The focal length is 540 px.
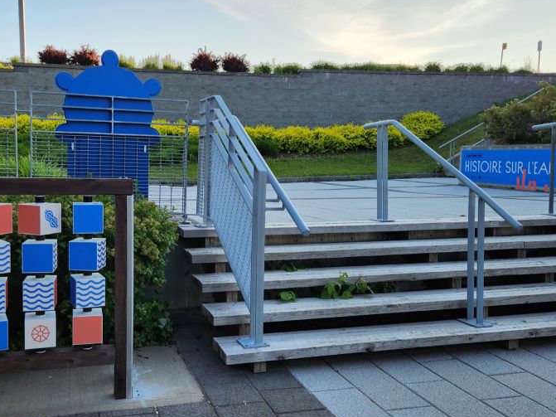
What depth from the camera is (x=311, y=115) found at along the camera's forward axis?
62.1ft

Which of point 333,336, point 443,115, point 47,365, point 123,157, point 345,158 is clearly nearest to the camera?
point 47,365

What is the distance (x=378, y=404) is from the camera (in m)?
3.22

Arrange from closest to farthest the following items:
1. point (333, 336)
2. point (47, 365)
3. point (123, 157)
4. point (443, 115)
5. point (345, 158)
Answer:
point (47, 365)
point (333, 336)
point (123, 157)
point (345, 158)
point (443, 115)

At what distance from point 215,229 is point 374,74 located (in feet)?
53.5

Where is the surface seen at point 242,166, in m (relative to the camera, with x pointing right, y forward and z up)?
(-0.26, 3.98, 0.31)

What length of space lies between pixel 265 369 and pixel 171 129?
437 inches

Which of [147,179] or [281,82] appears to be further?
[281,82]

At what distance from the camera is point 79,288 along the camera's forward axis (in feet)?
10.2

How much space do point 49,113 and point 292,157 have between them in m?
7.33

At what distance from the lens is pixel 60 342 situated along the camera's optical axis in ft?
11.9

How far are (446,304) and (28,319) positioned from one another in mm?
3118

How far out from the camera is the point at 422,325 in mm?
4279

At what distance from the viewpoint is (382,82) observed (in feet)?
64.4

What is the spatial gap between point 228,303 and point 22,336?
4.84ft

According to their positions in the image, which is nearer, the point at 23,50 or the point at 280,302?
the point at 280,302

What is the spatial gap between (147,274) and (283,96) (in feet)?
50.6

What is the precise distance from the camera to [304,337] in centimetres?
386

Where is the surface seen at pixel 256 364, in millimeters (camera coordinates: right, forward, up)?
(-144, 3571, -1025)

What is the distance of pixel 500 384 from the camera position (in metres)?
3.59

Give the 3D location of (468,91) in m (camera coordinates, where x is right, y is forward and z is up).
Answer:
(6.91, 20.43, 4.26)

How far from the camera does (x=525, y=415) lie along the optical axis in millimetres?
3129

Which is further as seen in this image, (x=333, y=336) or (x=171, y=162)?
(x=171, y=162)
